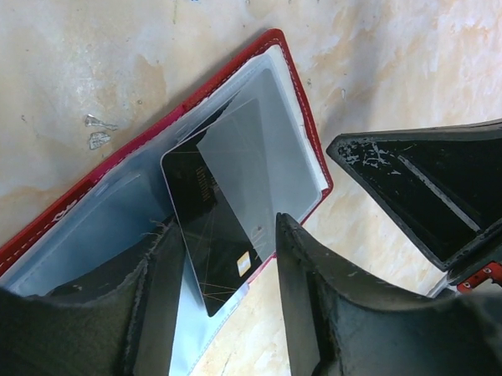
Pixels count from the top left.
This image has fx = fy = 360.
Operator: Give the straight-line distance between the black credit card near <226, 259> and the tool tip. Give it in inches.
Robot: 0.9 inches.
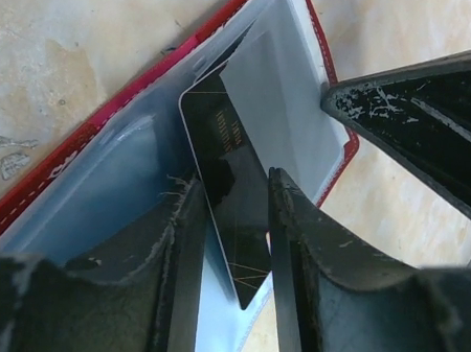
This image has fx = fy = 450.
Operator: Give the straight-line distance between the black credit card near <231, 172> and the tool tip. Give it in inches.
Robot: 0.2 inches.
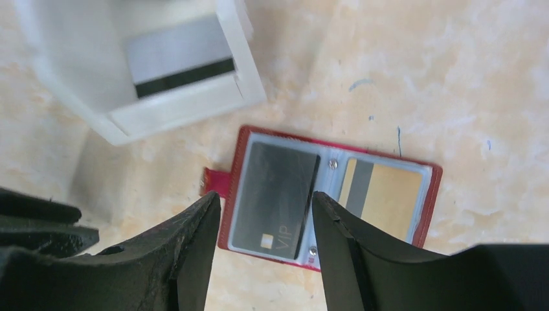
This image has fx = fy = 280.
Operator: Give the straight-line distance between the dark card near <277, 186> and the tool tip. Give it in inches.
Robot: 2.7 inches.
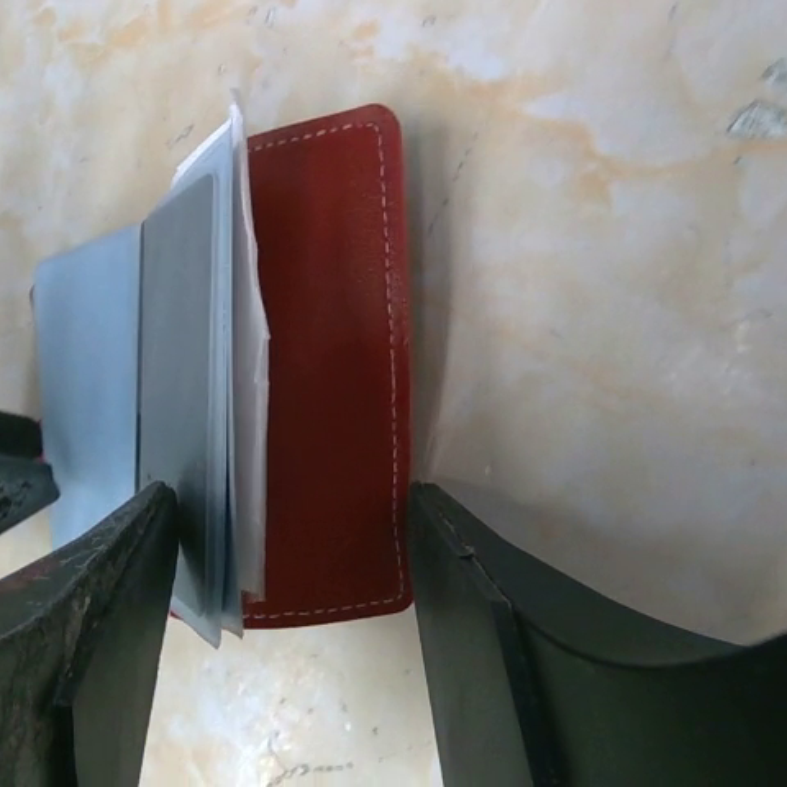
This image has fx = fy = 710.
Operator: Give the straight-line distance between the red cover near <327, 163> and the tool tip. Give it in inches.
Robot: 2.7 inches.
